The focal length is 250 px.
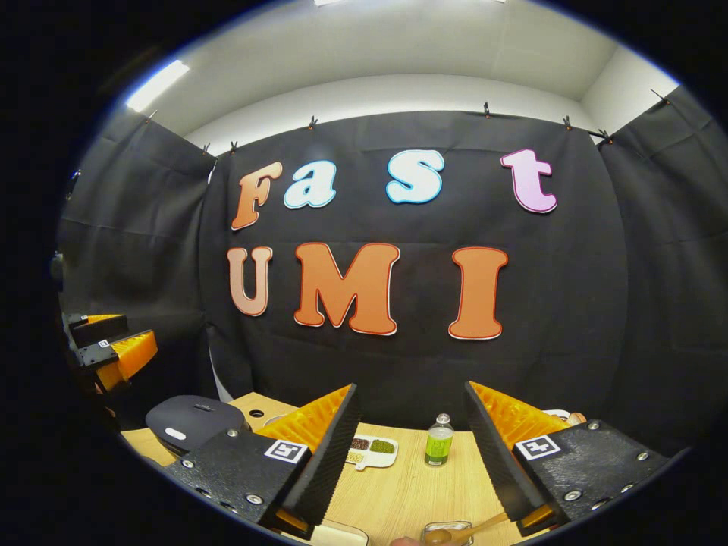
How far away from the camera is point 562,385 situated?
0.52m

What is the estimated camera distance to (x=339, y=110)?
1024 millimetres

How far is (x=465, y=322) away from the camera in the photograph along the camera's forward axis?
0.66 m

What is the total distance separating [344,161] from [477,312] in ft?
2.53

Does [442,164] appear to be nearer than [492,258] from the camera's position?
No

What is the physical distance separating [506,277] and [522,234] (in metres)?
0.17

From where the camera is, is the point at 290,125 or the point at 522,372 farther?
the point at 290,125

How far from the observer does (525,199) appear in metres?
0.66

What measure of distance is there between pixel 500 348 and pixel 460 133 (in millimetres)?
906

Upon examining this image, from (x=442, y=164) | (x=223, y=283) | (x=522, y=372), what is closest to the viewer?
(x=522, y=372)

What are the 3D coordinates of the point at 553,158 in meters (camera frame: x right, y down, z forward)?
(0.723, -0.536, 0.645)

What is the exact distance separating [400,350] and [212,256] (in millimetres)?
906

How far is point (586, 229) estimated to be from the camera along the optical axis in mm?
567

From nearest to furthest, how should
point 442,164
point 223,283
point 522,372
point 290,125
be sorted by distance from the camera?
point 522,372, point 442,164, point 223,283, point 290,125

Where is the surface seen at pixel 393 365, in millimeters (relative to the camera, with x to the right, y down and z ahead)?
(85, 331, 713)

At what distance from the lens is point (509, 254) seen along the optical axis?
0.65m

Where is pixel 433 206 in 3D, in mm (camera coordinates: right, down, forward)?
(219, -247, 742)

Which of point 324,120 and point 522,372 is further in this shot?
point 324,120

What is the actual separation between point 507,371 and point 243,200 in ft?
4.12

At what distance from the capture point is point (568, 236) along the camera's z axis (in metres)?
0.59

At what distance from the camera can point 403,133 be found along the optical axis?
0.81 m

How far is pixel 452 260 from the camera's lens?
0.70 metres

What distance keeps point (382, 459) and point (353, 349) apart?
1.345 ft
